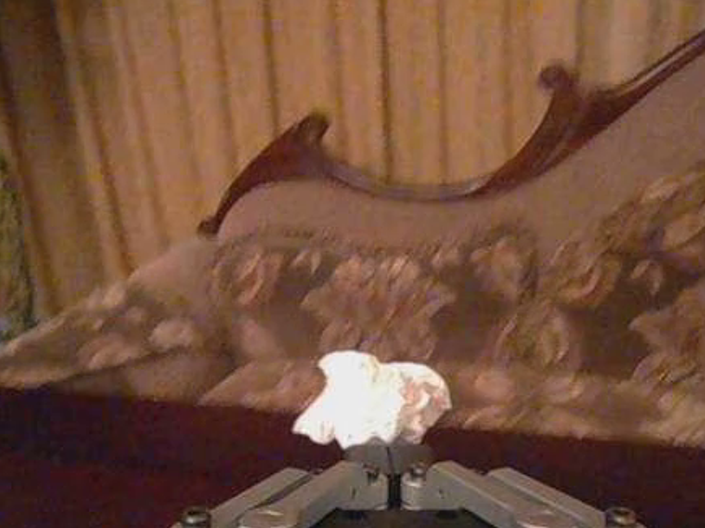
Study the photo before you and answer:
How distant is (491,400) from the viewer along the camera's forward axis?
44.47 inches

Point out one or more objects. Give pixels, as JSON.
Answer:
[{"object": "white scrap", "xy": [371, 397]}]

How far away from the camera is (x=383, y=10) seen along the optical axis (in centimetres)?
193.9

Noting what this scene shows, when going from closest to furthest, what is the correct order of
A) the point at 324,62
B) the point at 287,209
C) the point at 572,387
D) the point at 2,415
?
1. the point at 2,415
2. the point at 572,387
3. the point at 287,209
4. the point at 324,62

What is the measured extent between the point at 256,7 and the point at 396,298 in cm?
119.0

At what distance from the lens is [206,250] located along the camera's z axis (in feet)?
5.258

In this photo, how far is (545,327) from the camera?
1236 millimetres

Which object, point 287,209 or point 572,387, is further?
point 287,209

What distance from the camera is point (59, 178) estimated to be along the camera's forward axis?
7.854ft

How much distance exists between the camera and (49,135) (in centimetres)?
234.3

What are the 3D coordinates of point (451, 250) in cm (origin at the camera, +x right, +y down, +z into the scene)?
(20.8, -2.7, 133.8)

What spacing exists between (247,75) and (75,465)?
190.0 cm

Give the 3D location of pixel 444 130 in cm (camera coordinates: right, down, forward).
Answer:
(29.0, -41.6, 201.6)

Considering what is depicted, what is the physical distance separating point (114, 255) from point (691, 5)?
2.051 meters

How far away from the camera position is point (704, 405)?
109.4 centimetres

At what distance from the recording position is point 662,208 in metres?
1.176

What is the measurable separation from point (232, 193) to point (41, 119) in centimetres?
111.6

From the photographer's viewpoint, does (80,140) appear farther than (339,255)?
Yes
